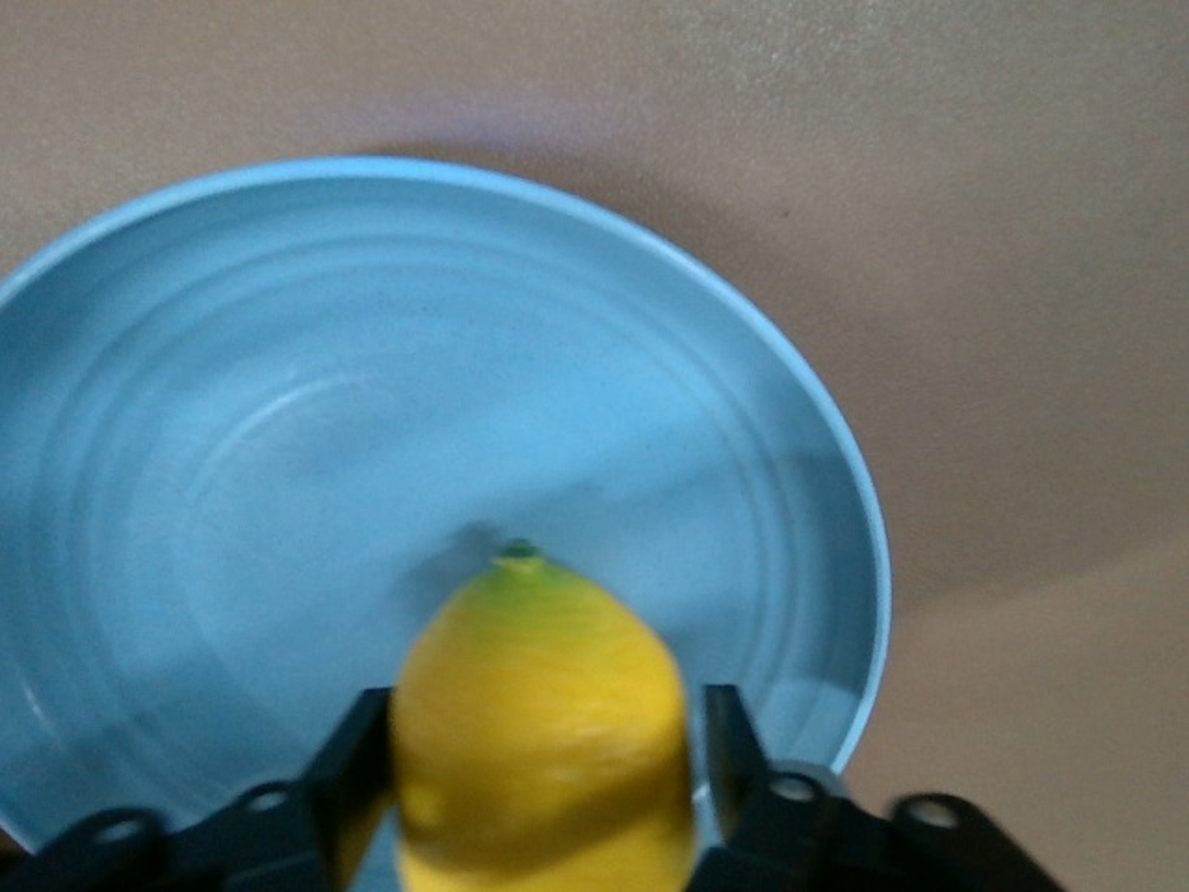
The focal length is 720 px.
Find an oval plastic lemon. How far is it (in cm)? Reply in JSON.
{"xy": [539, 710], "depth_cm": 12.1}
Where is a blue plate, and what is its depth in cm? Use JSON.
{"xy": [300, 381], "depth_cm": 14.8}
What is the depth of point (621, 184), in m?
0.141
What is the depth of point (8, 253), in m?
0.141
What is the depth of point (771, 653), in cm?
16.9
